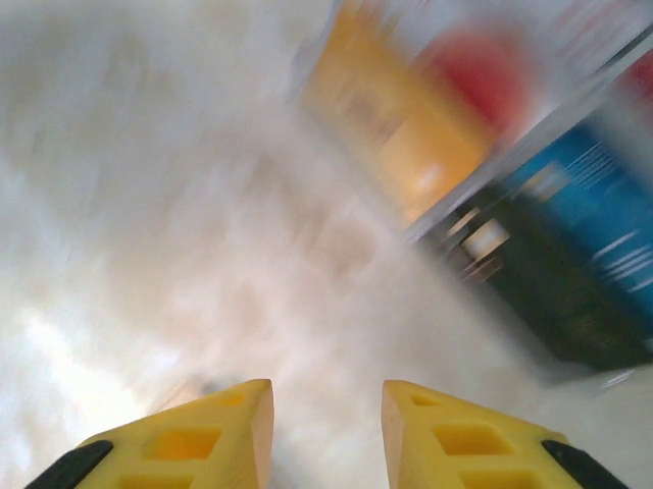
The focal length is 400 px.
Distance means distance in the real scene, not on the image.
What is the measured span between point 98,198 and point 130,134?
3.5cm

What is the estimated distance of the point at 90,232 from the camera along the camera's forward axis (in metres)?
0.19

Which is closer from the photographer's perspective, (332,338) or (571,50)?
(571,50)

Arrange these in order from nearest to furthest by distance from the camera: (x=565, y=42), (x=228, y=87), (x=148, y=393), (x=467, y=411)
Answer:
(x=467, y=411) < (x=565, y=42) < (x=148, y=393) < (x=228, y=87)

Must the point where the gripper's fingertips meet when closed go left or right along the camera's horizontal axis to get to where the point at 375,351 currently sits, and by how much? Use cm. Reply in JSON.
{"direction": "right", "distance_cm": 2.3}

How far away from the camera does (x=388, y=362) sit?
0.19 metres

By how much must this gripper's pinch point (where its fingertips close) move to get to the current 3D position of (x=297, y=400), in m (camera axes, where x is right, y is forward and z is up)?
(-0.014, 0.092, -0.035)

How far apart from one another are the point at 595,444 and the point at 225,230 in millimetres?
206

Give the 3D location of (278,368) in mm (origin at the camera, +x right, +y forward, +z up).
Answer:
(-23, 187, -56)

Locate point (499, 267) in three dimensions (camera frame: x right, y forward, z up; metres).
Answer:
(0.076, 0.176, -0.008)

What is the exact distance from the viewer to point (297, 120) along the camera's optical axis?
0.21 meters

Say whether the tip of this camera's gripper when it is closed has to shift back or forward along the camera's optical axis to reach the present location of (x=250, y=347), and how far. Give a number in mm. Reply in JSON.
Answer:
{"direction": "forward", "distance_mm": 94}

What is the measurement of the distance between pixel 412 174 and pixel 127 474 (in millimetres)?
156

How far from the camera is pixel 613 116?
13.9 centimetres

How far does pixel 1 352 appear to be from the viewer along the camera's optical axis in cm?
17.9

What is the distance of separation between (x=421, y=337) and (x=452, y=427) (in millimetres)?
126

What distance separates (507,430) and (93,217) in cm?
19.6

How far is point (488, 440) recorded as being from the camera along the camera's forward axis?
0.07 m

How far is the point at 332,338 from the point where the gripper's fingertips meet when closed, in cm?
9.8

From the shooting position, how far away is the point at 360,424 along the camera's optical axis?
18.5 cm

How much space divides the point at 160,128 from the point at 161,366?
4.60 inches

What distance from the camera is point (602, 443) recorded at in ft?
0.63

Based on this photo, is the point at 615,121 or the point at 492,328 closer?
the point at 615,121

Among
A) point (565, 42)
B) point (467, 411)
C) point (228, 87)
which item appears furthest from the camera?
point (228, 87)

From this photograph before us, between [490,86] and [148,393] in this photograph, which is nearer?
[490,86]

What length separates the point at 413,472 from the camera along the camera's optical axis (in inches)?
2.59

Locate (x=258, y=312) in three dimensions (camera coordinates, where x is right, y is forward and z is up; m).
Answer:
(-0.032, 0.191, -0.030)
